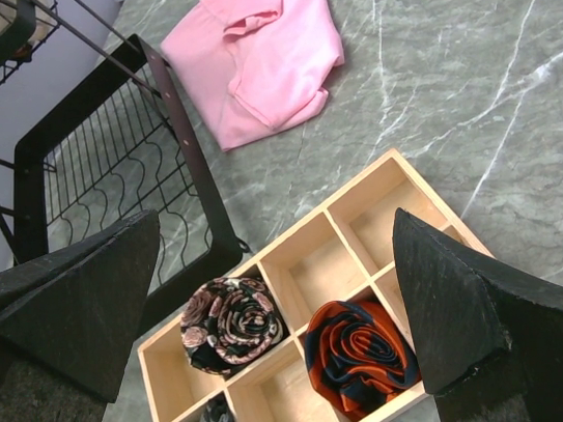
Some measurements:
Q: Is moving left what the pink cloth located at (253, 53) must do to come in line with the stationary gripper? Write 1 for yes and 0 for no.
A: 0
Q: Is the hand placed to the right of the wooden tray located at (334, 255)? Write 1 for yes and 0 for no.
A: 0
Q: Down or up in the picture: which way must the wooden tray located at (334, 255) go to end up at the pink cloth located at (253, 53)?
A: Up
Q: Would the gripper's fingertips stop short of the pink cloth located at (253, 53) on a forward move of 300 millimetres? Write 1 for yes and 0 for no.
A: 1
